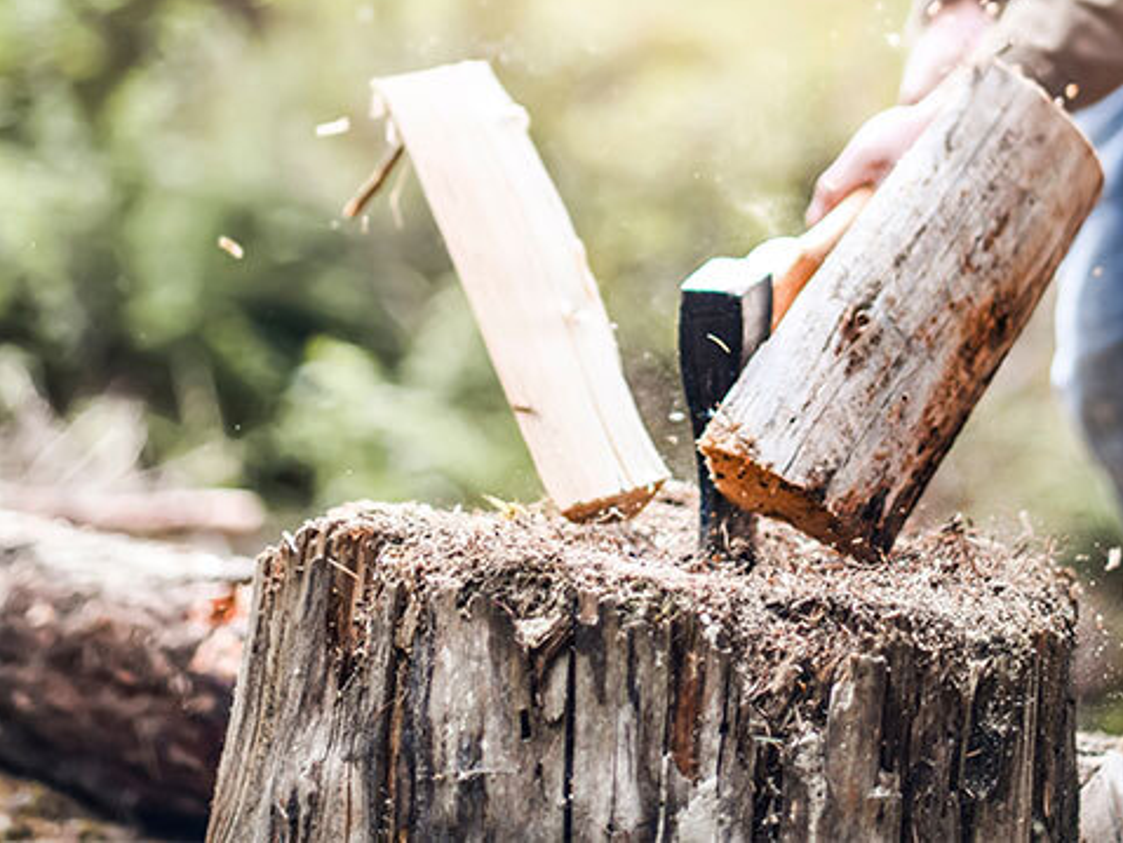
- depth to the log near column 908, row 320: 135 centimeters
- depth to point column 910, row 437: 134 centimeters
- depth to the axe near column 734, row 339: 135 centimeters
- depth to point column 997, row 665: 126 centimeters
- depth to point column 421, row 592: 122 centimeters
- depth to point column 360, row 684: 123 centimeters
